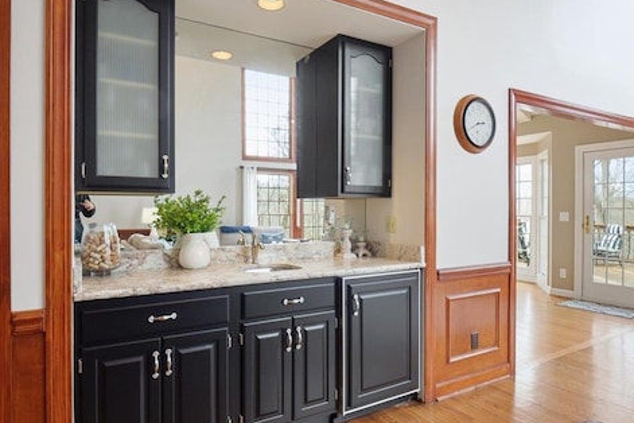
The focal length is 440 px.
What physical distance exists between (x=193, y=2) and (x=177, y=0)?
0.29 feet

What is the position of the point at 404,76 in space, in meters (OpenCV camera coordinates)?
(0.61, -0.94, 3.05)

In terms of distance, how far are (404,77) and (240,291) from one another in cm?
185

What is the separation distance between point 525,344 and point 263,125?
3.14m

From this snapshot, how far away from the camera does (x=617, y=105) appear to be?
435 cm

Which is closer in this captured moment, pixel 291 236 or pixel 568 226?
pixel 291 236

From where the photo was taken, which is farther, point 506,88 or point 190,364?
point 506,88

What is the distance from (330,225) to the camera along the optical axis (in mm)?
3354

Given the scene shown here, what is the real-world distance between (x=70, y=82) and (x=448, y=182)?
2285 millimetres

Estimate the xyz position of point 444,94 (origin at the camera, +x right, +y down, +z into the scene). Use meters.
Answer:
(0.87, -0.79, 2.98)

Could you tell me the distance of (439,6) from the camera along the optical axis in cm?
295

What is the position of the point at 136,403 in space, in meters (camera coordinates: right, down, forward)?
(-0.80, 0.85, 1.97)

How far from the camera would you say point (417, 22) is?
9.23ft

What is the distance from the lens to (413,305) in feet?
9.33

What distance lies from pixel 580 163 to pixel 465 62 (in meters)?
3.88

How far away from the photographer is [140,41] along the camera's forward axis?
2272 millimetres

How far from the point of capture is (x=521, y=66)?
11.3ft

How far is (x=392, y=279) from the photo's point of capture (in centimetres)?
275

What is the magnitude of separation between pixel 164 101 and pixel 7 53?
0.73 metres

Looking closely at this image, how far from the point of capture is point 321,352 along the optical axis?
8.13 feet

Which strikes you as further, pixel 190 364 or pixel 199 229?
pixel 199 229

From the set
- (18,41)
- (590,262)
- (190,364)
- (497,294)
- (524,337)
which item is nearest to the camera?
(18,41)

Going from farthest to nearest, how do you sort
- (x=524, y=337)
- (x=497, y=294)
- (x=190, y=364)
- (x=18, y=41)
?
(x=524, y=337) → (x=497, y=294) → (x=190, y=364) → (x=18, y=41)
